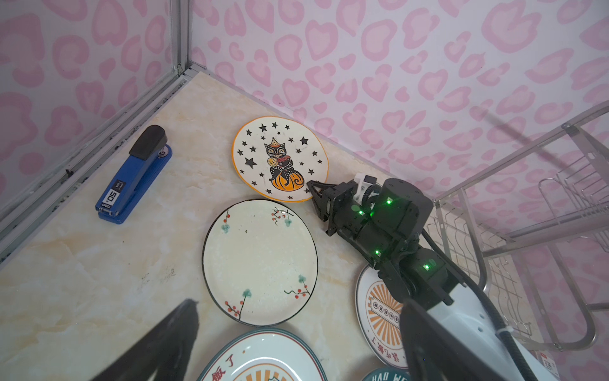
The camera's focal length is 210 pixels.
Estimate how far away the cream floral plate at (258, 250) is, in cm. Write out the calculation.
Physical span ≈ 20.1 cm
Edge pixels: (203, 268), (316, 256)
Apparent span = √((316 - 203)² + (268 - 256)²) = 114 px
Distance from the camera = focal length × physical span / apparent span = 210 × 20.1 / 114 = 37.0 cm
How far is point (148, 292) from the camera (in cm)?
29.4
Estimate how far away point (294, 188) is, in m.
0.477
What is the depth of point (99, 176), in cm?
33.7
